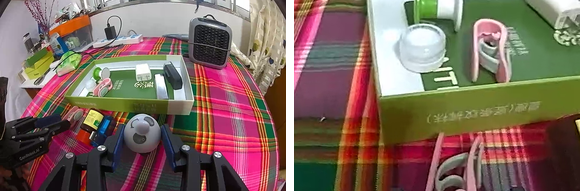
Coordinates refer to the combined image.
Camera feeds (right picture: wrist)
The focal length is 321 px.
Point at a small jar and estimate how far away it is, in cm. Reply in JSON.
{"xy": [422, 47], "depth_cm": 18.0}
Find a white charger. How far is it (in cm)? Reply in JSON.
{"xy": [556, 5], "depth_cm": 22.4}
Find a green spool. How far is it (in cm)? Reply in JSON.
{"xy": [431, 3], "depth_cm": 20.0}
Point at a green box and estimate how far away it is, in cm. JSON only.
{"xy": [507, 109], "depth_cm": 15.7}
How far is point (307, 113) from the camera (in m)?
0.166
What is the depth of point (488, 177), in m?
0.153
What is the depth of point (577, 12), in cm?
23.0
